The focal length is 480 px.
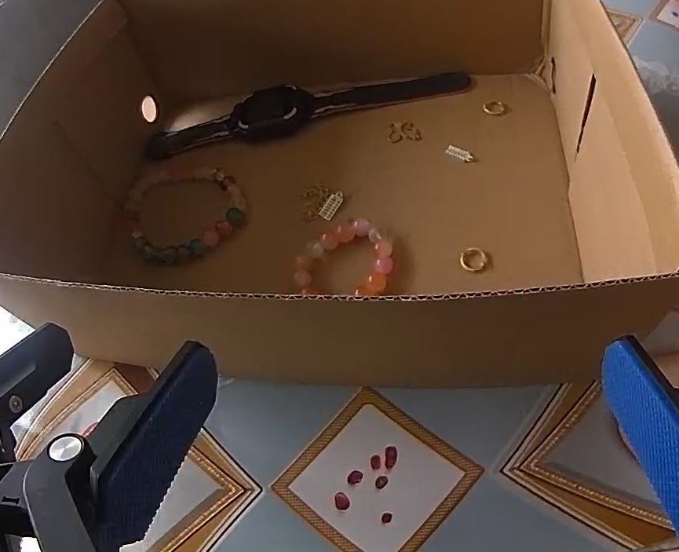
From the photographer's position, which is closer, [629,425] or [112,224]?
[629,425]

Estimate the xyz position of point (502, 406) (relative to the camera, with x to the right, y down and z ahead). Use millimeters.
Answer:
(70, 59, 201)

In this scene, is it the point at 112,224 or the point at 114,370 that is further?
the point at 112,224

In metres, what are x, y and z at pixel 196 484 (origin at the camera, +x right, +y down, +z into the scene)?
(-0.072, 0.103, 0.215)

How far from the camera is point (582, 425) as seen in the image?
18.6 cm

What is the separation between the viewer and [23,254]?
225 millimetres

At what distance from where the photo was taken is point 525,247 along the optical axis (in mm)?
232

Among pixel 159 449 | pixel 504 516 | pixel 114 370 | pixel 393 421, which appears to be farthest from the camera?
pixel 114 370

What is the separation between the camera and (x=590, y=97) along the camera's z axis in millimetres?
182

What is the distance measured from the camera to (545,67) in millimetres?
277

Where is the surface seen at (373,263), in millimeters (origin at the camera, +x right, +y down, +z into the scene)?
(17, -6, 248)

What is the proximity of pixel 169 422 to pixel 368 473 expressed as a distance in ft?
0.433

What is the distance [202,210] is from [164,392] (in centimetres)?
21.8

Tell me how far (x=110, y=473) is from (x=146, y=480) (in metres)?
0.011

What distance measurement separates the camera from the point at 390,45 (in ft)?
0.940

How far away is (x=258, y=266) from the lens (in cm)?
26.5

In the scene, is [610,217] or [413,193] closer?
[610,217]

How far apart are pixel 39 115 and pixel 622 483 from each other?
0.348m

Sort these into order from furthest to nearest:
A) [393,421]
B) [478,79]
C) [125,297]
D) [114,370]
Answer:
[478,79], [114,370], [393,421], [125,297]

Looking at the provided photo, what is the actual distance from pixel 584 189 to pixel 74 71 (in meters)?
0.301

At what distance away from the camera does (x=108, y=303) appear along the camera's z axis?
0.524 ft

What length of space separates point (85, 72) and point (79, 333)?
165 millimetres

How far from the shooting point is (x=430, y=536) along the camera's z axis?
0.181 meters
